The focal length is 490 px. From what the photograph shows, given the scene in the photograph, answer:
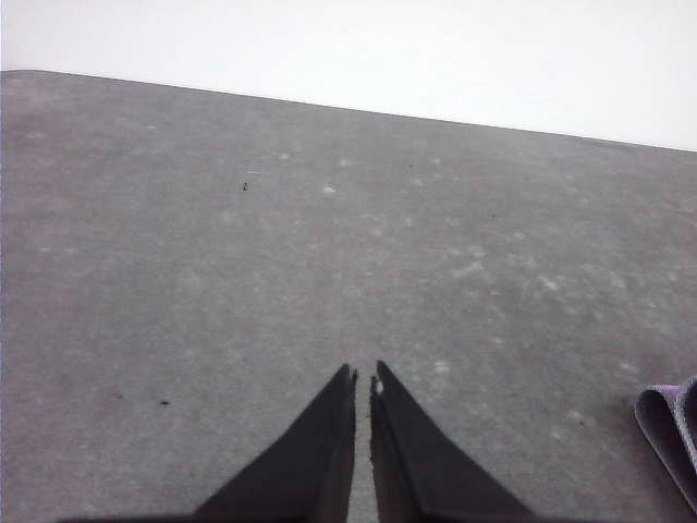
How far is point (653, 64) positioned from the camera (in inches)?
27.82

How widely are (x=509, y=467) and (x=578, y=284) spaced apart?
0.669 ft

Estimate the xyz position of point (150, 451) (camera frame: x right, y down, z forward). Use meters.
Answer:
(-0.096, 0.086, 0.225)

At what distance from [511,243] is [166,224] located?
29.2 centimetres

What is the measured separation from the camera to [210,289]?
32.8 cm

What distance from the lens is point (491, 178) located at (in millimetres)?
568

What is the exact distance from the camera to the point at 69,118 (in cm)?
53.3

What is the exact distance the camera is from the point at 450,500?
7.2 cm

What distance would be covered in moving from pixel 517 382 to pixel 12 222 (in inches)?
14.36

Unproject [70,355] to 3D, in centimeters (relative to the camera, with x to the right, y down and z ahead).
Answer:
(-15.5, 5.1, 26.5)

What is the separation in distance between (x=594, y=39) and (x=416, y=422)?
2.439 ft

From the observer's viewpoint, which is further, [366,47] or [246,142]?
[366,47]

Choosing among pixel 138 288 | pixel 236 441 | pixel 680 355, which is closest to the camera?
pixel 236 441

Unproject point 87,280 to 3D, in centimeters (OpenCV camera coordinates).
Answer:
(-17.5, 1.3, 31.7)

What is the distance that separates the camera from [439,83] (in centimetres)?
70.4

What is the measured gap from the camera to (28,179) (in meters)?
0.412

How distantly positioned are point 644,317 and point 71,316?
391mm

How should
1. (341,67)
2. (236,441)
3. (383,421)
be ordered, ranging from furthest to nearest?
1. (341,67)
2. (236,441)
3. (383,421)

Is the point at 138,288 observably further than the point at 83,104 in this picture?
No

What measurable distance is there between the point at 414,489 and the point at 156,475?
18.2 centimetres

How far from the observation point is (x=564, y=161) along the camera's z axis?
2.149 feet

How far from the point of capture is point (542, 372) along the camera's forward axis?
308mm

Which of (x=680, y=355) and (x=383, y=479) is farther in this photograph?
(x=680, y=355)
